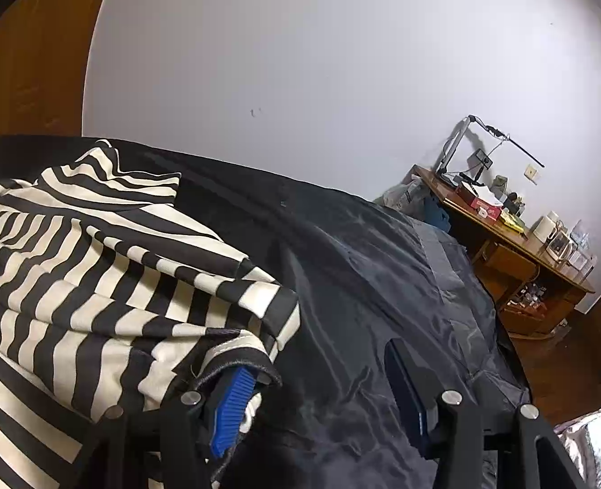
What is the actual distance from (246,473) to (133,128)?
179.6cm

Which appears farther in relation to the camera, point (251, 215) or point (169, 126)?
point (169, 126)

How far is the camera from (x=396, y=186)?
59.52 inches

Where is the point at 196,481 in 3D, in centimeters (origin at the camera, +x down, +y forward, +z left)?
(5.1, 4.1, 2.4)

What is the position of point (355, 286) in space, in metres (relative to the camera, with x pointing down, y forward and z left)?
(0.040, 0.256, -0.052)

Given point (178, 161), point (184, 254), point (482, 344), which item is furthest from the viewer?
point (178, 161)

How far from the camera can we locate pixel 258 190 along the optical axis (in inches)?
13.88

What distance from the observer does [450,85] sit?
1.150m

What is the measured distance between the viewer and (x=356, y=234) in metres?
0.334

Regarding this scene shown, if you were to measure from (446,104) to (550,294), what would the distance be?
1518mm

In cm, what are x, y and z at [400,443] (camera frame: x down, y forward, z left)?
(13.1, 13.9, -6.5)

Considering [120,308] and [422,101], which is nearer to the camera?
[120,308]

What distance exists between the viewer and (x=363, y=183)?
1.528 meters

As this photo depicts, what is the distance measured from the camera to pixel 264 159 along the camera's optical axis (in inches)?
58.07

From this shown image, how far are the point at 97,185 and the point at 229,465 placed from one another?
0.291 meters

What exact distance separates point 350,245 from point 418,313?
107 millimetres

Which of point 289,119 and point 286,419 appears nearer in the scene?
point 286,419

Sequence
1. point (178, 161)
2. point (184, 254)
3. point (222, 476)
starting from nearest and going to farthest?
point (222, 476) < point (184, 254) < point (178, 161)

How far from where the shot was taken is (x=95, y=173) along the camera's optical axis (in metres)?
0.246

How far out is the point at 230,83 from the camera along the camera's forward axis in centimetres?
123.9

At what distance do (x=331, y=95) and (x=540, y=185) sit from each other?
1557mm

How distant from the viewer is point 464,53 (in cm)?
102.5

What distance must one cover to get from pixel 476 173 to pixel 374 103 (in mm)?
732
